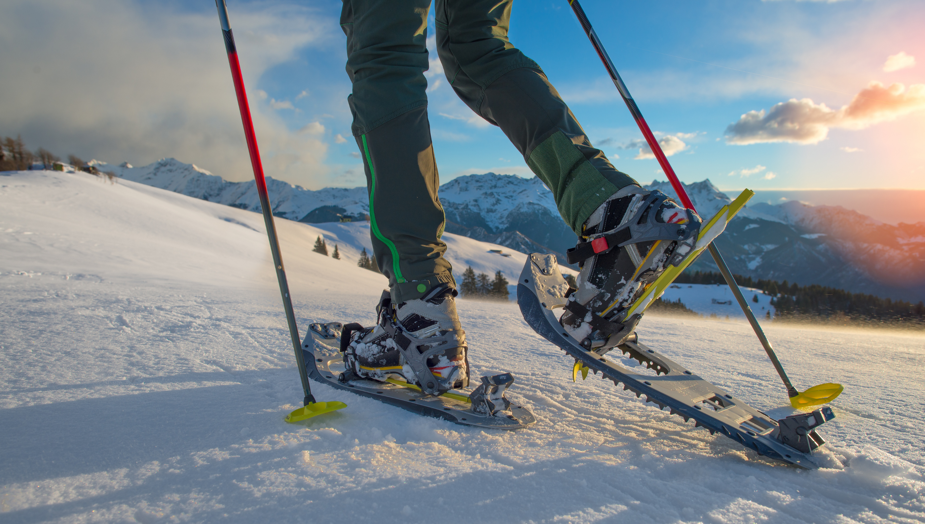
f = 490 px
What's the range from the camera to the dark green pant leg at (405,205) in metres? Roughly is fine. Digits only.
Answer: 0.80
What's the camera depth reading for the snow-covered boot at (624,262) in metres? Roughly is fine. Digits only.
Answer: 0.77
